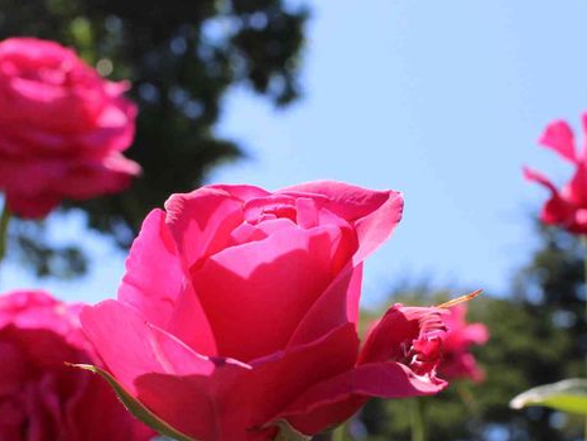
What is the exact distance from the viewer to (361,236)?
24cm

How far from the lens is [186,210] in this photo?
0.77ft

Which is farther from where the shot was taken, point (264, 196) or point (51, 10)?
point (51, 10)

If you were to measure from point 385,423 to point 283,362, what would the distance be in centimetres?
1265

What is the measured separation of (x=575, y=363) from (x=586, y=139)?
13761 mm

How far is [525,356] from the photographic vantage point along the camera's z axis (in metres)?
14.3

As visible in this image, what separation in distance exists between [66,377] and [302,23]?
7.89 meters

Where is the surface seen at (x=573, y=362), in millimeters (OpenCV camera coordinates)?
(3766, 1902, 13685)

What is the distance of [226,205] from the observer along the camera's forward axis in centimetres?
24

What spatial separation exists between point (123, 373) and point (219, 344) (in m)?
0.02

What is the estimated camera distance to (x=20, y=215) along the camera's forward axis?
624 mm

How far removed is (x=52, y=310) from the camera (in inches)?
18.2

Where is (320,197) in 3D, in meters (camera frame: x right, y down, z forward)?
(0.01, -0.01, 0.24)

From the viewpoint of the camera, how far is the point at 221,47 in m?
7.98

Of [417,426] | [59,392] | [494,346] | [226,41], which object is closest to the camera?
[59,392]

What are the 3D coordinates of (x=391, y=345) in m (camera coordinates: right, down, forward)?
(0.02, 0.03, 0.23)

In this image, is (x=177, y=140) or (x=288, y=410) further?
(x=177, y=140)

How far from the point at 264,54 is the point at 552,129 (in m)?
7.67

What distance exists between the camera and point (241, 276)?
22cm

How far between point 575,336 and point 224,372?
47.0ft

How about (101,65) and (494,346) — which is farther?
(494,346)

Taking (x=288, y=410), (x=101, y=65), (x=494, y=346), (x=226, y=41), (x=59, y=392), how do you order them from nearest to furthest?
(x=288, y=410)
(x=59, y=392)
(x=101, y=65)
(x=226, y=41)
(x=494, y=346)

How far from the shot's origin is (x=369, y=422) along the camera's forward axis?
1192 centimetres
